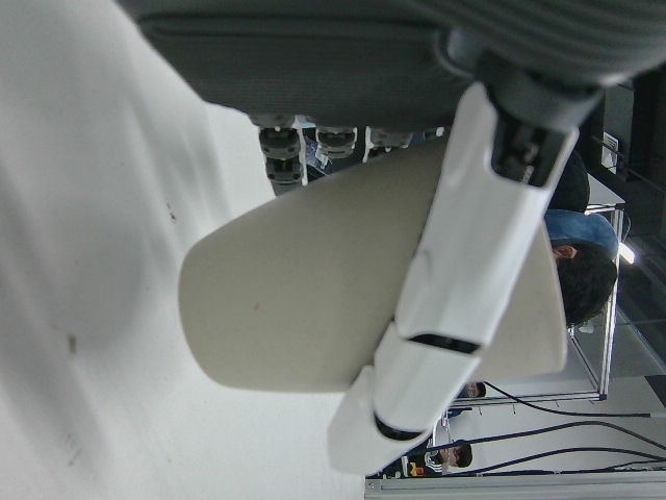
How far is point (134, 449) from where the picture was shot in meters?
0.190

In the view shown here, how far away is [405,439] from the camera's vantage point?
111mm

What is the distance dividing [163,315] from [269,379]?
4.40 inches

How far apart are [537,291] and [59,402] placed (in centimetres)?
14.7

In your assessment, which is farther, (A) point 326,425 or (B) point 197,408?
(A) point 326,425

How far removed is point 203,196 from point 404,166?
0.186 m

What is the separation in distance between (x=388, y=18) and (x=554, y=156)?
31mm

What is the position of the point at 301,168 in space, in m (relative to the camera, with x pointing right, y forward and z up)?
(-0.013, 0.187, 0.031)

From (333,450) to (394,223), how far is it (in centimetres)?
6.0

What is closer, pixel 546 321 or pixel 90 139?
pixel 546 321

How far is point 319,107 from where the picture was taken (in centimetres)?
9.3

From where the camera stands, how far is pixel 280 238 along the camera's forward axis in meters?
0.121

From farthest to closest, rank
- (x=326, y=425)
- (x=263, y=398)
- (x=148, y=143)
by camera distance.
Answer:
(x=326, y=425)
(x=263, y=398)
(x=148, y=143)

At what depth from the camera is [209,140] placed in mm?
293

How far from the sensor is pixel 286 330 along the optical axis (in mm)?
119

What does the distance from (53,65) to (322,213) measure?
120 mm

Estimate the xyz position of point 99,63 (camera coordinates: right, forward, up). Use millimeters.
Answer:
(-94, 192, 74)

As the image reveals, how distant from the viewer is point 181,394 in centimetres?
23.1

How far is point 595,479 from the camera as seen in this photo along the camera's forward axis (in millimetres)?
669

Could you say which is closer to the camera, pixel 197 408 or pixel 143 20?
pixel 143 20

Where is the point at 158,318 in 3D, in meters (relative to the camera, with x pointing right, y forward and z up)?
(-0.079, 0.216, -0.032)

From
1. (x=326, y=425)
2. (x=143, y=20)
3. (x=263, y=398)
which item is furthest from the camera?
(x=326, y=425)

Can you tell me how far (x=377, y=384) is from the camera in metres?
0.102
